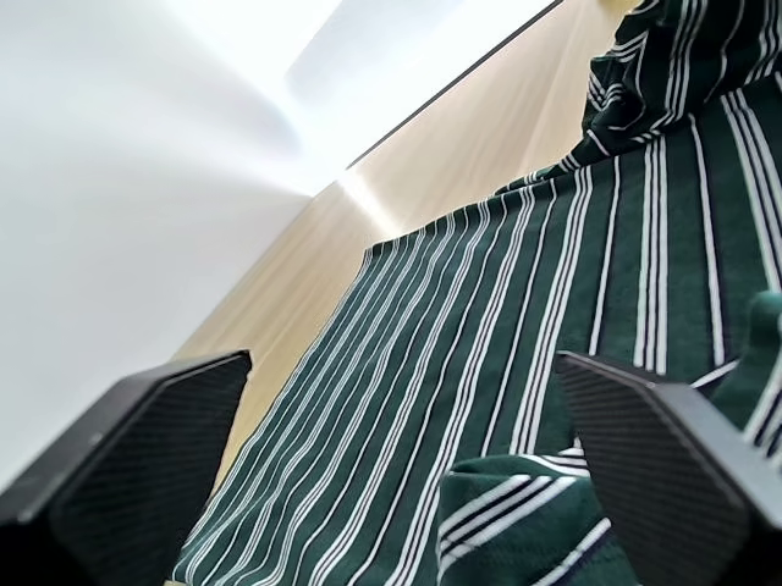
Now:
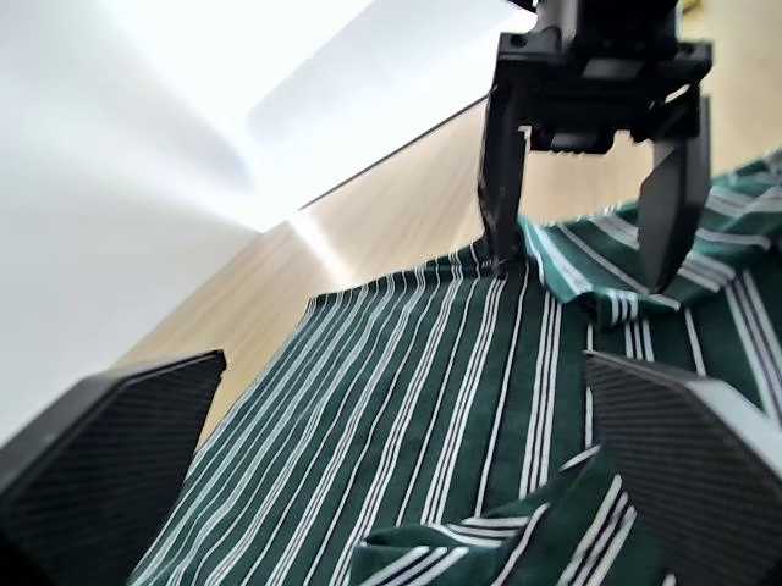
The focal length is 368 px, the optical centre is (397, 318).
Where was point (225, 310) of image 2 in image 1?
[284, 275]
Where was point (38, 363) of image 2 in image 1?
[127, 335]
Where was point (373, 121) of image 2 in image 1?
[416, 60]
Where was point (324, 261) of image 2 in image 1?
[374, 218]
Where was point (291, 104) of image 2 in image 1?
[329, 55]
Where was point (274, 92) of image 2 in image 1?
[311, 44]
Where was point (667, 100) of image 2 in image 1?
out of view
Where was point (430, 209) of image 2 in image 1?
[487, 143]
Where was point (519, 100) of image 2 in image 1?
out of view
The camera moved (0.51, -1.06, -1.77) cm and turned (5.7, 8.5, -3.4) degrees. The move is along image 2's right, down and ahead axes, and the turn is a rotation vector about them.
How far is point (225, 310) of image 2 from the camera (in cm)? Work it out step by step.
Same point in image 1: (284, 275)
Lens distortion: small
Without the rotation = (284, 275) rotated by (-5.7, -8.5, 3.4) degrees = (224, 302)
Shift in y = 302 - 310 = -8 px, too small to triangulate
Depth by eye ~ 54.5 cm
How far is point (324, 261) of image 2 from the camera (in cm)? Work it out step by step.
Same point in image 1: (374, 218)
Lens distortion: small
Without the rotation = (374, 218) rotated by (-5.7, -8.5, 3.4) degrees = (324, 252)
Shift in y = 252 - 261 = -9 px, too small to triangulate
Depth by eye ~ 48.2 cm
